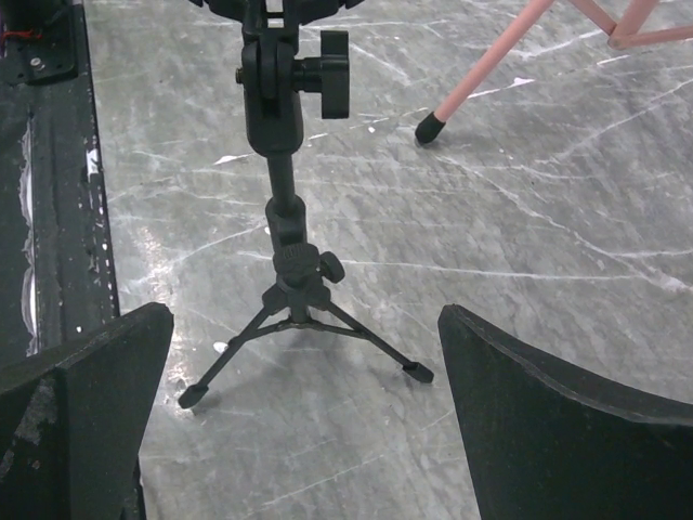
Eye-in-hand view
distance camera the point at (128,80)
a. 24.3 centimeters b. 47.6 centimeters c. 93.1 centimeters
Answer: b
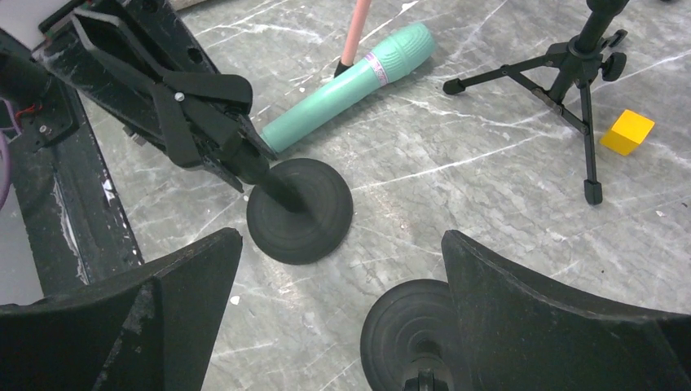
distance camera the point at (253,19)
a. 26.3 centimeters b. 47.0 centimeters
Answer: b
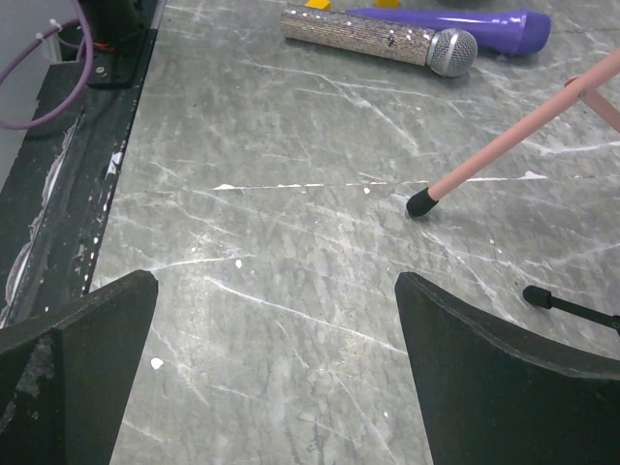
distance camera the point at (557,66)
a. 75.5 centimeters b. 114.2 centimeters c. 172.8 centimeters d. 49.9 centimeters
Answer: d
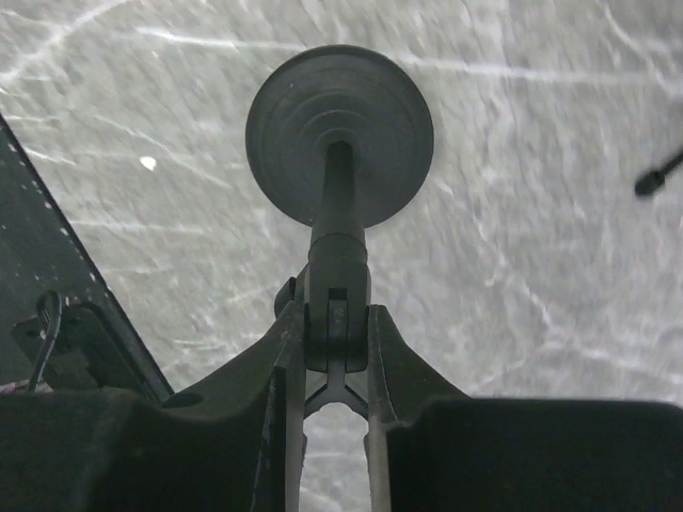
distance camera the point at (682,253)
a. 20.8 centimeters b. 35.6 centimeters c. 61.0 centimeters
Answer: b
